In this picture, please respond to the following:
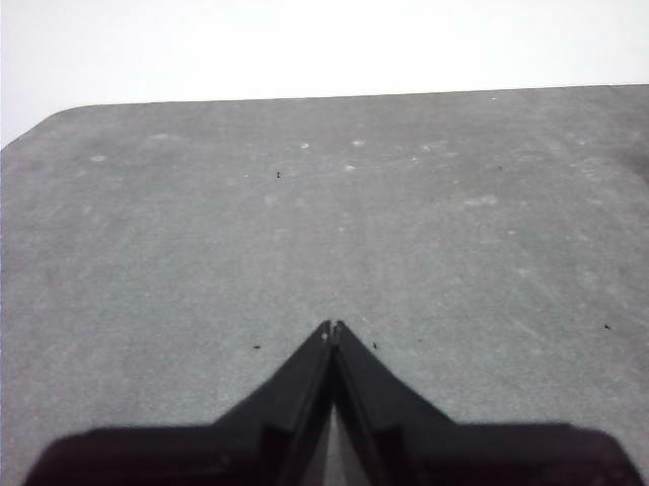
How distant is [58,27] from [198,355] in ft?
1.967

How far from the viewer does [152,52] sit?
2.188 feet

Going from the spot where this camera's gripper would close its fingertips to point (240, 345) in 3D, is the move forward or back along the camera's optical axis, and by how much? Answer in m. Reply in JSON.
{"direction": "forward", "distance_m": 0.153}

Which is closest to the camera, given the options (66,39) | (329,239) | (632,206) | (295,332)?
(295,332)

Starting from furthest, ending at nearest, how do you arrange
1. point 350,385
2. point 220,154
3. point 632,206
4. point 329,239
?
point 220,154, point 632,206, point 329,239, point 350,385

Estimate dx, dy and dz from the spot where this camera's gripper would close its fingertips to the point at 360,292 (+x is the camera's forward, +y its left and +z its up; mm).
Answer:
(191, -20, -7)

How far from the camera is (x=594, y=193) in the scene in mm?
431

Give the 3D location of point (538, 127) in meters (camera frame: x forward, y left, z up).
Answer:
(0.578, -0.258, 0.146)

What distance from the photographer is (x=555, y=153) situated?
0.511 metres

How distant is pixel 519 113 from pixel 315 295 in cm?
44.7

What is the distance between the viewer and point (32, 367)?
0.907 ft

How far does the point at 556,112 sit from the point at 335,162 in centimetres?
32.6

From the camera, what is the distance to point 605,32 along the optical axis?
2.205 ft

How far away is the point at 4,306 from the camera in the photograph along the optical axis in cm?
32.3

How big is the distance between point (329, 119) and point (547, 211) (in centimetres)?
32.4

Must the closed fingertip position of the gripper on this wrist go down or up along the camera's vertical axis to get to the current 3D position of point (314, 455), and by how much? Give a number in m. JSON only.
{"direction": "down", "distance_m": 0.019}

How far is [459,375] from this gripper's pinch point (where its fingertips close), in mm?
156

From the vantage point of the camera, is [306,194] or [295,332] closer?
[295,332]

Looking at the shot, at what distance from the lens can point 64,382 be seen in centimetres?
26.6

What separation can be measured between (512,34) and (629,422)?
59.7cm

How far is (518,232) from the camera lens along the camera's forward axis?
1.252 ft

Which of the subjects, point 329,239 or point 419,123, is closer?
point 329,239

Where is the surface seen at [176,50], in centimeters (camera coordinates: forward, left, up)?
(66.6, 22.3, 27.9)

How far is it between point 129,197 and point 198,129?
193mm

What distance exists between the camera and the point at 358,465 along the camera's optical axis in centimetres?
8.9

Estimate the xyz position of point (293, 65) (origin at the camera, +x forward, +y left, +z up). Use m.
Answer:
(0.682, 0.057, 0.264)
